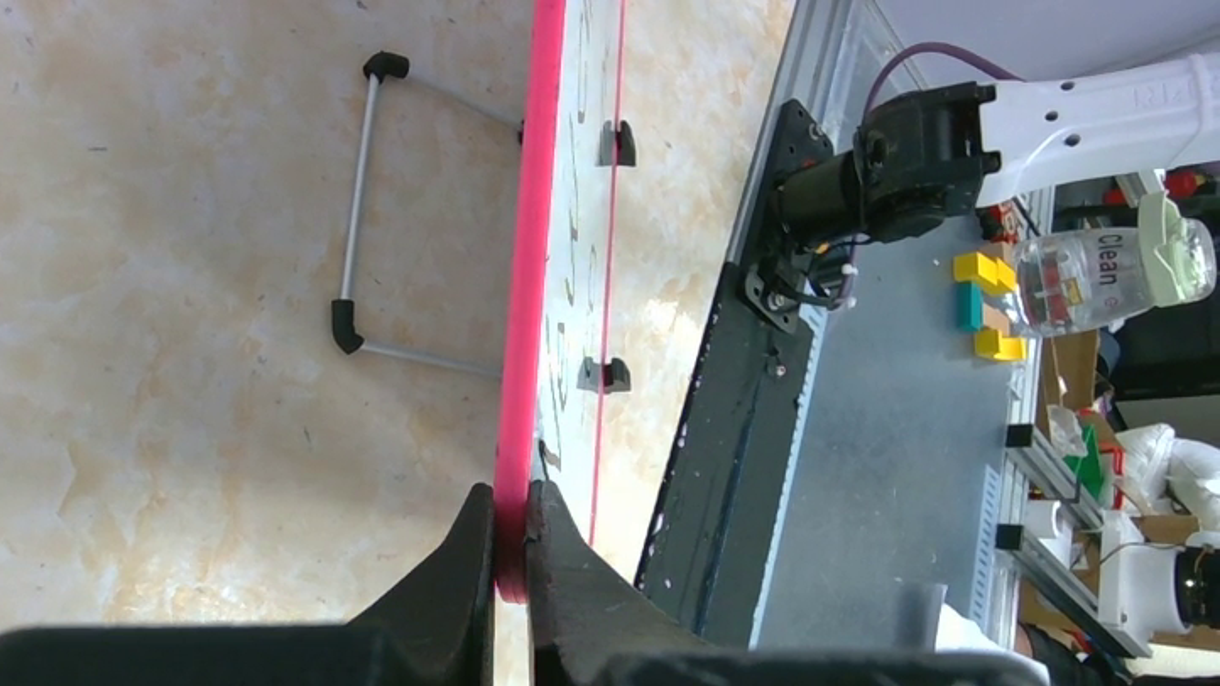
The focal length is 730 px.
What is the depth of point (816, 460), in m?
0.59
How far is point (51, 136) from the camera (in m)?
0.28
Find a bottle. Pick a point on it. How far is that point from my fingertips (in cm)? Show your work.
Where the fingertips would meet: at (515, 501), depth ≈ 14.9 cm
Bottle: at (1097, 274), depth ≈ 79.9 cm
Ahead = object depth - fingertip depth = 79.9 - 14.9 = 65.0 cm
Right of the fingertips ≈ 64.5 cm
Down from the fingertips ≈ -16.5 cm
Straight-line distance = √(ahead² + right² + down²) = √(65.0² + 64.5² + (-16.5)²) = 93.0 cm
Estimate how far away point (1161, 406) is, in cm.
384.9
